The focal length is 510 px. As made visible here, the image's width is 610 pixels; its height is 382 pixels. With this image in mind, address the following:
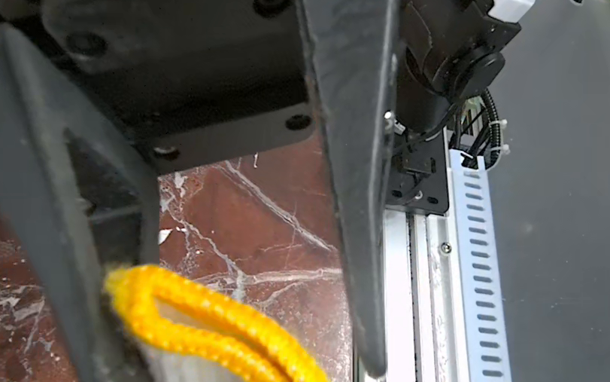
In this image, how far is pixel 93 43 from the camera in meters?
0.118

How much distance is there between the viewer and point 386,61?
0.342ft

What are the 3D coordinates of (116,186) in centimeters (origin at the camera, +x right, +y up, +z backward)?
(-4.6, 0.0, -13.3)

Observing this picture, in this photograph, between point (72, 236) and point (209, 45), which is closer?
point (72, 236)

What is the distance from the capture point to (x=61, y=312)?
0.334 feet

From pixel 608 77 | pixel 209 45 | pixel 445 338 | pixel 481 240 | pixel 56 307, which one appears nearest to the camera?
pixel 56 307

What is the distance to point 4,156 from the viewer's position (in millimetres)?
105

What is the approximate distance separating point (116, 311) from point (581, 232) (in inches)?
19.28

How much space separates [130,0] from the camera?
0.109m

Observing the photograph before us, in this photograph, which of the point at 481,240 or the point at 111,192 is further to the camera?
the point at 481,240

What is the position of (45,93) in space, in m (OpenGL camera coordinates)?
(-0.051, 0.018, -0.110)

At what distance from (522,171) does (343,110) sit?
0.448 metres

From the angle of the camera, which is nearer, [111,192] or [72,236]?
[72,236]

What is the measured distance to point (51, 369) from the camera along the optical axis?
1.065 feet

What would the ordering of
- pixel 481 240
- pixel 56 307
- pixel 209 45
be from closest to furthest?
pixel 56 307 < pixel 209 45 < pixel 481 240

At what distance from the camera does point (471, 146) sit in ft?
1.614

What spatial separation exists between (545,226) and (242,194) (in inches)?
11.46

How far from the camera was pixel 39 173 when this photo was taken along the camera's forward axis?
0.105 m

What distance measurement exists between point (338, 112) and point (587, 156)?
0.526 m

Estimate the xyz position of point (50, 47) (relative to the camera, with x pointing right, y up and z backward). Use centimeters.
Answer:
(-5.7, 3.0, -12.6)

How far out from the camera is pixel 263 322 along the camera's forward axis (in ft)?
0.325

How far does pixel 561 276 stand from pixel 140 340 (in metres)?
0.444
